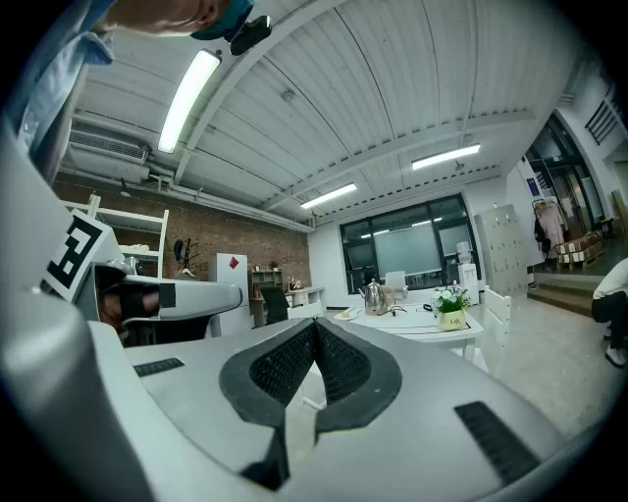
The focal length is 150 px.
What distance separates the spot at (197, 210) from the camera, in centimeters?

233.3

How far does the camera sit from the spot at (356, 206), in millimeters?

4091

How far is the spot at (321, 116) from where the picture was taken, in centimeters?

147.4

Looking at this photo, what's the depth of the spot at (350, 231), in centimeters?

457.7

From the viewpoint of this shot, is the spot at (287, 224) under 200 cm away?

no

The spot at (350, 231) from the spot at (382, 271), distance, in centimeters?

152.7

